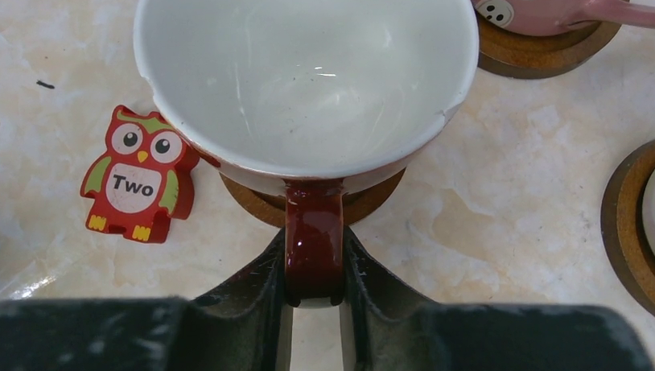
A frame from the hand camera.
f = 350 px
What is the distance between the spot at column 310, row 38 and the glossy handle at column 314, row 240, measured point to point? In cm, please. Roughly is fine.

9 cm

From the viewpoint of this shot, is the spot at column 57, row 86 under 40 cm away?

Yes

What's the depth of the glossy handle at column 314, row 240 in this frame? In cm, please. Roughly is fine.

11 cm

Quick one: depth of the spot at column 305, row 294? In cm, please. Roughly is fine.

11 cm

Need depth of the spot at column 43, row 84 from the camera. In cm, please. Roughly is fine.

22 cm

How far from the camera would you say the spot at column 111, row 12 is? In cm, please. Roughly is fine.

22 cm

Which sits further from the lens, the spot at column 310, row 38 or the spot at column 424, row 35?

The spot at column 310, row 38

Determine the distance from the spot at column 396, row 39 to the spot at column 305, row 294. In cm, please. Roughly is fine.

10 cm

